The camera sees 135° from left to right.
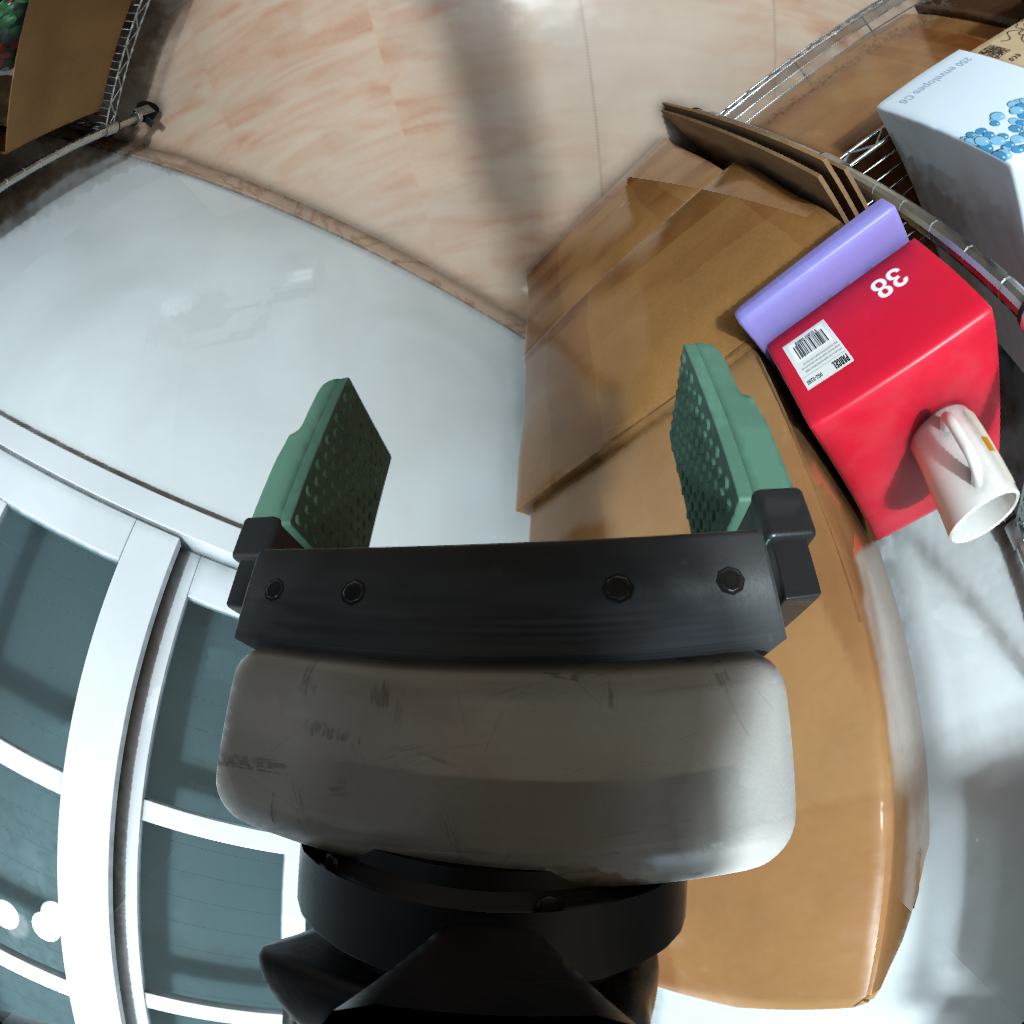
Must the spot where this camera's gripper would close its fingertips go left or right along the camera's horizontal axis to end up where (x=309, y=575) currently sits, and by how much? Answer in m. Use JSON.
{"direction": "left", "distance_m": 0.038}

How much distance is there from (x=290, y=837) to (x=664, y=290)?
0.637 m

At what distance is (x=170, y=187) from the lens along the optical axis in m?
0.626

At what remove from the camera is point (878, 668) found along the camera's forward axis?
204mm

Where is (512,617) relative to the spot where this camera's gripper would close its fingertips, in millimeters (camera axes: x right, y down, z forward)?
(-2, 48, -64)

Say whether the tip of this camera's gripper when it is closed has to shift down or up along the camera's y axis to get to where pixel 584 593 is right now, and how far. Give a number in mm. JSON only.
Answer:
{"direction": "down", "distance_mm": 45}

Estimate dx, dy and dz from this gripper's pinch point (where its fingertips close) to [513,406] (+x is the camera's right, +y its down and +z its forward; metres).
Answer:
(0.002, -0.217, 0.882)

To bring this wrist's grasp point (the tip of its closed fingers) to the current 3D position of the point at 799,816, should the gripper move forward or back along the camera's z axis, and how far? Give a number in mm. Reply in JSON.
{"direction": "forward", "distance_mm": 65}

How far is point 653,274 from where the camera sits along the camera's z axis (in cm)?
55.4

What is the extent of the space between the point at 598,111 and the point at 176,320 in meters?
0.986

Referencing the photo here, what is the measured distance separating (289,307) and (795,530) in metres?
0.920

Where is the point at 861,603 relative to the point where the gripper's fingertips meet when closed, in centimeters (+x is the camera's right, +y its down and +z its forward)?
(24.0, 9.6, 10.1)

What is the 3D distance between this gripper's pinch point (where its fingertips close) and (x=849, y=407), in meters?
0.294

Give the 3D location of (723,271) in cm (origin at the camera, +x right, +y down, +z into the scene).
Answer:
(25.5, -29.0, 42.8)

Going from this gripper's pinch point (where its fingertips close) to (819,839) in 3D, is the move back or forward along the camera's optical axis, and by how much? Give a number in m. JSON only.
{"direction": "forward", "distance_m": 0.045}

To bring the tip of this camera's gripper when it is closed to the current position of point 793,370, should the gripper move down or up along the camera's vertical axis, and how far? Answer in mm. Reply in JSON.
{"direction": "up", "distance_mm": 90}

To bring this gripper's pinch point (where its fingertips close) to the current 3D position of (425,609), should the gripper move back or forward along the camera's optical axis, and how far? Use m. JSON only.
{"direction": "back", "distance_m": 0.061}

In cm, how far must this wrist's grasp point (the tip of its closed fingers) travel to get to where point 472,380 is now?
88.0

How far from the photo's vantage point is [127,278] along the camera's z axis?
0.506 metres

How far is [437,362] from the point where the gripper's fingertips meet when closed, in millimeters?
859
